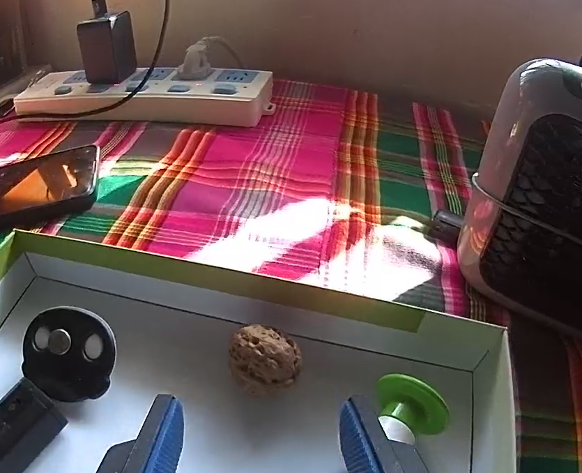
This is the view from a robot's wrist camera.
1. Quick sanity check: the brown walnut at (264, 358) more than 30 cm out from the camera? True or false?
false
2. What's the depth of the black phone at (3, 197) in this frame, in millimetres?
about 254 mm
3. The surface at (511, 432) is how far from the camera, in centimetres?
about 12.8 cm
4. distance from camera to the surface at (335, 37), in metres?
about 0.431 m
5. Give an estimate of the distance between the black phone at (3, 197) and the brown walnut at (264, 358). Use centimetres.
about 22.9 cm
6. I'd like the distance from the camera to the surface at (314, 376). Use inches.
about 7.1 in
